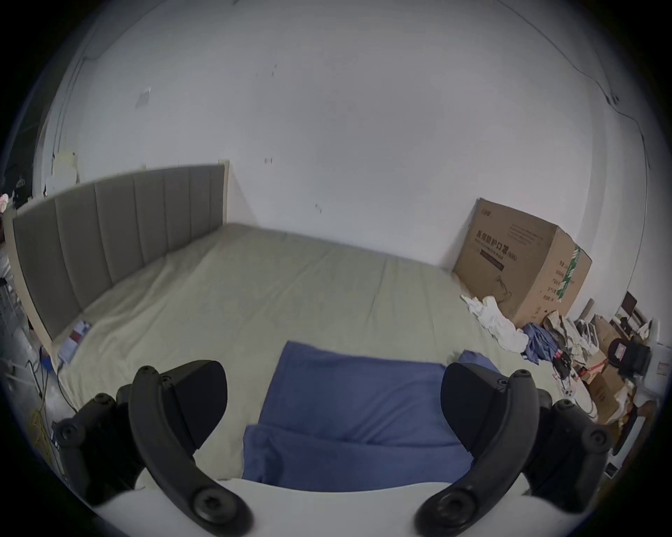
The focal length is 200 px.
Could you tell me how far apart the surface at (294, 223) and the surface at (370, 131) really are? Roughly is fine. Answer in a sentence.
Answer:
Taking depth into account, the surface at (294, 223) and the surface at (370, 131) are 67 centimeters apart.
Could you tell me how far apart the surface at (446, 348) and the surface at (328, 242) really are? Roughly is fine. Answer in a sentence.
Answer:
Taking depth into account, the surface at (446, 348) and the surface at (328, 242) are 80 centimeters apart.
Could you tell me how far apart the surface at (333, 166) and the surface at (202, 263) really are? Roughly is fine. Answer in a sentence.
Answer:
Taking depth into account, the surface at (333, 166) and the surface at (202, 263) are 79 centimeters apart.
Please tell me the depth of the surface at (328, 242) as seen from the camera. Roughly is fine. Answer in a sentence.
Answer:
The depth of the surface at (328, 242) is 110 centimeters.
